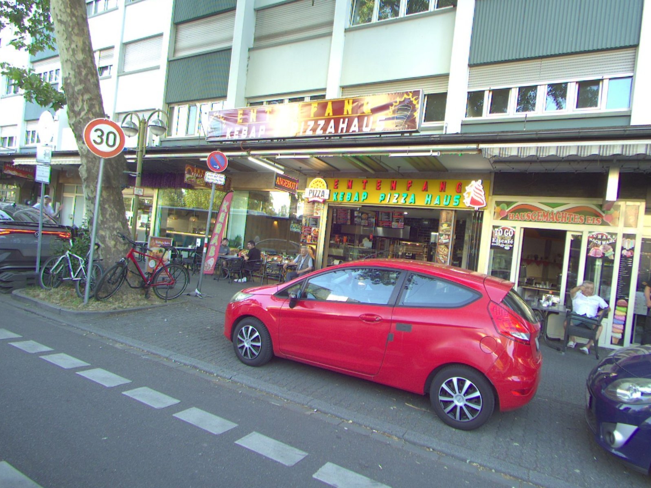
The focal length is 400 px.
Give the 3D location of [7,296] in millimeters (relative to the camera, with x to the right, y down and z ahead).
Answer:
(-5651, 897, 7249)

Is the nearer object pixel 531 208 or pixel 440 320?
pixel 440 320

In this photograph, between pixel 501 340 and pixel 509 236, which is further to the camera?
pixel 509 236

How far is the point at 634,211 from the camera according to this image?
7.69 meters

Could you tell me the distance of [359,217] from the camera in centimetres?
1447

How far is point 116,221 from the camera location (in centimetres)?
725

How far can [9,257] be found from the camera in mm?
8112

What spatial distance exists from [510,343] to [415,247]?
40.0ft

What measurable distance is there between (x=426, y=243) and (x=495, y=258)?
6.71 metres

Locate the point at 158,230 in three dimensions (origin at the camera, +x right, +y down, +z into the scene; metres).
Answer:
(-6.27, -0.47, 15.22)

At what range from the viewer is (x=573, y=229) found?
26.9 ft

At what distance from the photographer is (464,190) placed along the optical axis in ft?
30.6

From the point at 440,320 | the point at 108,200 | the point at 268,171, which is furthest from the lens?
the point at 268,171

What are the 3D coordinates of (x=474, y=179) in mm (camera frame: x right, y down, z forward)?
(3450, -1444, 9280)

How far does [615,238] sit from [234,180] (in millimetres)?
10377

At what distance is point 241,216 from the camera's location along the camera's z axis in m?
13.5

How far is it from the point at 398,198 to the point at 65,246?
7184 millimetres

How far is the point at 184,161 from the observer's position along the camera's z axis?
500 inches

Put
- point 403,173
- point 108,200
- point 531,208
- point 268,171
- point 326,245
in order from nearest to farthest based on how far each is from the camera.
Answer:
point 108,200, point 531,208, point 403,173, point 326,245, point 268,171

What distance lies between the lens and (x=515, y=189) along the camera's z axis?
8812 millimetres

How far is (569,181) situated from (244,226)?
30.5 feet

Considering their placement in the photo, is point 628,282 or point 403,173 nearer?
point 628,282

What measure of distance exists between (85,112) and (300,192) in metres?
6.04
